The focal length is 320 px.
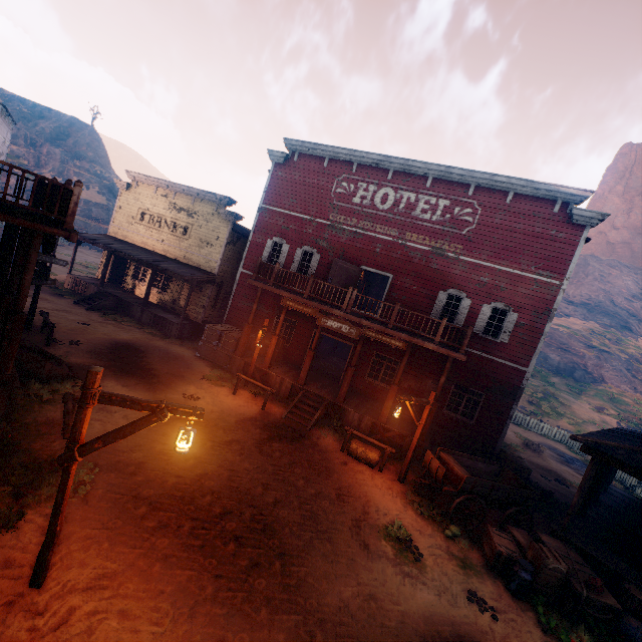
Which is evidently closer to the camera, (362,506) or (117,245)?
(362,506)

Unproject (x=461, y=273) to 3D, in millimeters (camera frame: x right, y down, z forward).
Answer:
(6682, -2259, 15219)

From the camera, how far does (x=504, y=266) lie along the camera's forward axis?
14633mm

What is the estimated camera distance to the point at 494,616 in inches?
270

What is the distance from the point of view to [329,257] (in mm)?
17500

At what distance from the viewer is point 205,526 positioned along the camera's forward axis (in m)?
6.71

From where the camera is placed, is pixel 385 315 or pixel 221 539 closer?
pixel 221 539

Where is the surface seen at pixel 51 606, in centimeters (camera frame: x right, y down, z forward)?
(-380, 403, 453)

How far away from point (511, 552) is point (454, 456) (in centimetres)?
308

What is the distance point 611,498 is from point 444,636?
1276 centimetres

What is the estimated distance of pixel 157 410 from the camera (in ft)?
15.3

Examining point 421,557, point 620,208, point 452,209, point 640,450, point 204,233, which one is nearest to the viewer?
point 421,557

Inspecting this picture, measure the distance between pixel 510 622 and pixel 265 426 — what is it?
8299 mm

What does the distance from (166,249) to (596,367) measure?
171 ft

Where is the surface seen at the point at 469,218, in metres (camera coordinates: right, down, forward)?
(7.04, -4.86, 15.18)

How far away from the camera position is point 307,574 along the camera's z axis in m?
6.41

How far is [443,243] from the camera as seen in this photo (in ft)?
51.0

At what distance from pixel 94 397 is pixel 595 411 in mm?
42490

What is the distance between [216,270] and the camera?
1986cm

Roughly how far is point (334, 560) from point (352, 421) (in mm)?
7016

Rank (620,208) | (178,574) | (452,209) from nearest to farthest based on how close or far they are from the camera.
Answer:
(178,574) < (452,209) < (620,208)

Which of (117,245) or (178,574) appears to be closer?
(178,574)

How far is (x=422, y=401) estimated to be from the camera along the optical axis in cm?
1066
